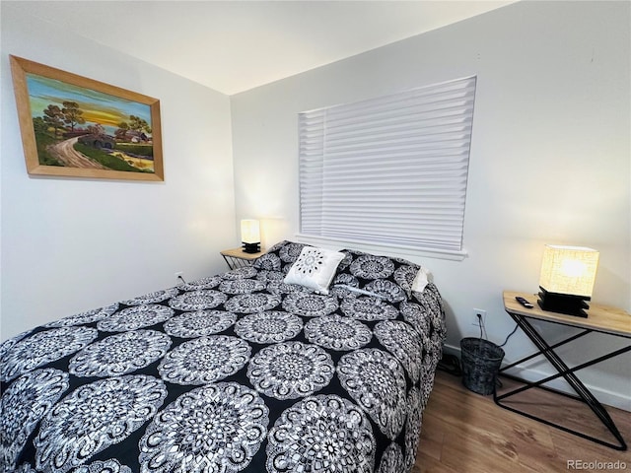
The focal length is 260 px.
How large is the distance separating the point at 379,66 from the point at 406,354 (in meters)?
2.19

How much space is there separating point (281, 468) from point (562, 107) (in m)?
2.32

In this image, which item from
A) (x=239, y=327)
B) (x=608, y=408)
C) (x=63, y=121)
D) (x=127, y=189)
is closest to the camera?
(x=239, y=327)

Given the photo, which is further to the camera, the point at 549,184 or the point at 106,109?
the point at 106,109

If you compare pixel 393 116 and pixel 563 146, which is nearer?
pixel 563 146

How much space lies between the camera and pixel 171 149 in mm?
2660

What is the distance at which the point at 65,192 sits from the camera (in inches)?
79.5

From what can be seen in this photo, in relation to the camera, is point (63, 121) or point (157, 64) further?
point (157, 64)

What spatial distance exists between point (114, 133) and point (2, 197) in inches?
34.8

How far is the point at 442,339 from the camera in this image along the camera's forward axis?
1.85m

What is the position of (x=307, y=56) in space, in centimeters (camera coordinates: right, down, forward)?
(-7, -160, 228)

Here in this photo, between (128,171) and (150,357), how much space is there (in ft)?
6.41

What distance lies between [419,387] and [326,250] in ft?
3.79

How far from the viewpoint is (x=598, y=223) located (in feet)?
5.11

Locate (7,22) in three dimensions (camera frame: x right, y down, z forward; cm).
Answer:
(-204, -142, 170)

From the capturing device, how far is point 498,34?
172 centimetres

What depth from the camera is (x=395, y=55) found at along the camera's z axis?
2076mm

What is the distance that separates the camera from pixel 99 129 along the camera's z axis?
2.14 metres

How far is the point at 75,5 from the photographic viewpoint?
67.4 inches

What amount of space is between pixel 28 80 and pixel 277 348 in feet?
8.20

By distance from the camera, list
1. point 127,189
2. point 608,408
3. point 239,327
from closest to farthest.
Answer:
point 239,327 < point 608,408 < point 127,189

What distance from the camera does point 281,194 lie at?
289cm

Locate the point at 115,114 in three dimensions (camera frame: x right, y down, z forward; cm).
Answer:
(-173, -105, 222)
